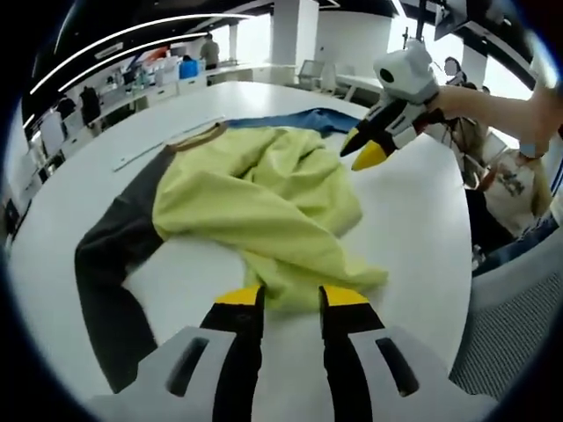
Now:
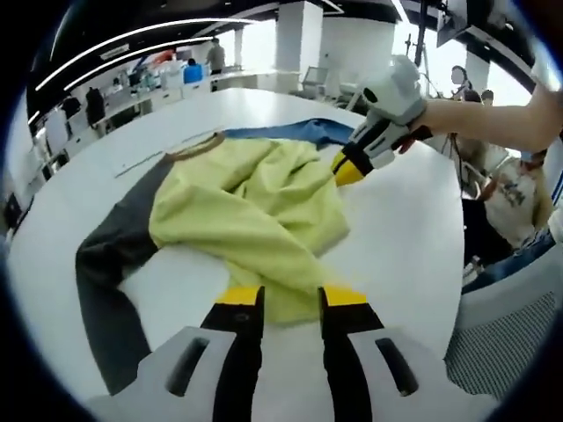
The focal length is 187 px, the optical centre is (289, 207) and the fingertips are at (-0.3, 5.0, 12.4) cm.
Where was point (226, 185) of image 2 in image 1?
[234, 171]
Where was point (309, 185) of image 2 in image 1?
[319, 171]
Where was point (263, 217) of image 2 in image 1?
[278, 201]
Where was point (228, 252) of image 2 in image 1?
[240, 240]
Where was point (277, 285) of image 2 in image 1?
[297, 270]
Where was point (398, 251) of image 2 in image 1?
[411, 236]
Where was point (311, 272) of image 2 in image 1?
[334, 254]
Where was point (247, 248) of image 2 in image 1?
[262, 234]
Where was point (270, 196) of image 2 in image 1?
[281, 181]
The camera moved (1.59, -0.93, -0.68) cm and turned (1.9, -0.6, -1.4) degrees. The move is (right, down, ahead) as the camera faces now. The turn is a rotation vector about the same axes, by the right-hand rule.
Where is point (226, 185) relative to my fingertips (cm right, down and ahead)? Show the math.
In image 1: (234, 171)
Lens distortion: small
Without the rotation = (234, 171) rotated by (-1.9, 0.6, 1.4) degrees = (237, 176)
Disparity in x = 237 - 226 = 11 px
Pixels from centre = 237 - 289 = -52 px
Depth = (focal length · move right - pixels from centre · move ahead) / disparity = (187 · 1.59 - (-52) · (-0.68)) / 11 = (297.33 - 35.36) / 11 = 261.97 / 11 = 23.8 cm
Right of the camera ≈ -8.4 cm
Down from the camera ≈ -3.0 cm
Offset = (right, down, depth) - fingertips = (-8.4, -3.0, 23.8) - (-0.3, 5.0, 12.4) = (-8.1, -8.0, 11.4) cm
If I closed now, would that point be between the fingertips? no
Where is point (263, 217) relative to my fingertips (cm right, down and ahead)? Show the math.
In image 1: (278, 201)
Lens distortion: small
Without the rotation = (278, 201) rotated by (-1.9, 0.6, 1.4) degrees = (280, 207)
Disparity in x = 280 - 263 = 17 px
Pixels from centre = 280 - 289 = -9 px
Depth = (focal length · move right - pixels from centre · move ahead) / disparity = (187 · 1.59 - (-9) · (-0.68)) / 17 = (297.33 - 6.12) / 17 = 291.21 / 17 = 17.1 cm
Right of the camera = (x - centre x) · depth / focal length = (263 - 289) · 17.1 / 187 = -2.4 cm
Down from the camera = (y - centre y) · depth / focal length = (217 - 207) · 17.1 / 187 = 0.9 cm
Offset = (right, down, depth) - fingertips = (-2.4, 0.9, 17.1) - (-0.3, 5.0, 12.4) = (-2.1, -4.1, 4.7) cm
If I closed now, would that point be between the fingertips? no
